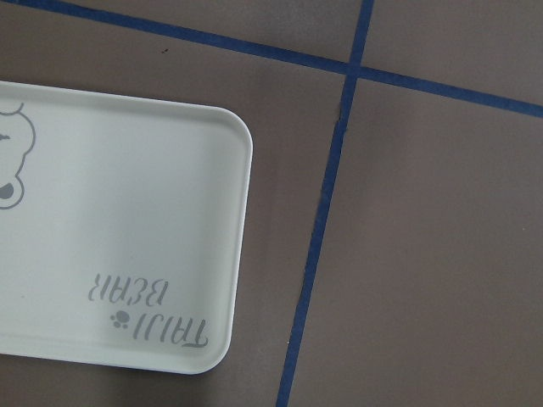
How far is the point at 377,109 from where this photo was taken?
0.34m

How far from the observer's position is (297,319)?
343mm

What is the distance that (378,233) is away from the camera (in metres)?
0.34

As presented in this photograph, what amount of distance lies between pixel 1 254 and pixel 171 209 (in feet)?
0.49

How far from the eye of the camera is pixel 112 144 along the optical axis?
0.33m

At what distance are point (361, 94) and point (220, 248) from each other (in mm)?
179

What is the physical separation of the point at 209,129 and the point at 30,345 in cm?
23.9

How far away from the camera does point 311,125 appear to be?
33.6 cm

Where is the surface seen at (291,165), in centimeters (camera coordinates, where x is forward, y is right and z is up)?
(33.7, 1.6, 3.1)

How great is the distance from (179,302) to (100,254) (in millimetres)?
78

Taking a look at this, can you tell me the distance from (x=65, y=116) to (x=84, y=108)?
1.7 centimetres

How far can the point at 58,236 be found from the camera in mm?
332

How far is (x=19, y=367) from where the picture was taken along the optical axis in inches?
13.18

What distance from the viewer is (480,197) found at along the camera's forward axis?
344 millimetres

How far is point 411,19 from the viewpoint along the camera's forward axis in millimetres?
337

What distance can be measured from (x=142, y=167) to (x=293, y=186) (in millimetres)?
128

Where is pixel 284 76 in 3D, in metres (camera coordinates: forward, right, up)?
(0.335, 0.010, 0.107)

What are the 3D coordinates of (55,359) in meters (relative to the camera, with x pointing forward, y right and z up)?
(0.335, -0.186, -0.135)
